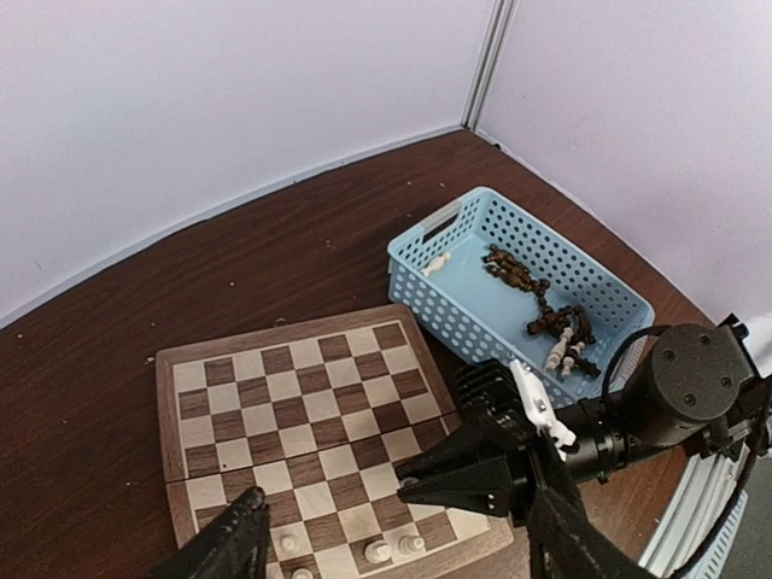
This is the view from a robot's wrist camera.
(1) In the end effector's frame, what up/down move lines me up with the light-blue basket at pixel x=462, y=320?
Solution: 10.3 cm down
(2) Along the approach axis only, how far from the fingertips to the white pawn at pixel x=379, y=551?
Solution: 11.9 cm
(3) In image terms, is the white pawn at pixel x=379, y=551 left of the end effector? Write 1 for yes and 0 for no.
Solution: 1
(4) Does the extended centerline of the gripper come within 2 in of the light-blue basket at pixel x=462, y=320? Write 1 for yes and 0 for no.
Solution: 0
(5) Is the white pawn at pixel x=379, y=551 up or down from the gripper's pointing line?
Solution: down
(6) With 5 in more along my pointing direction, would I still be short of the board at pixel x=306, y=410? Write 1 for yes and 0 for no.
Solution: 1
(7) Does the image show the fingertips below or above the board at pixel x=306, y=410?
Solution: below
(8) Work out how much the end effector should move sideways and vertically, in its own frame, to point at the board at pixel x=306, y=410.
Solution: 9.0 cm to the left, 16.1 cm down
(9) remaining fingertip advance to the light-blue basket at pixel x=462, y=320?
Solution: 30.8 cm
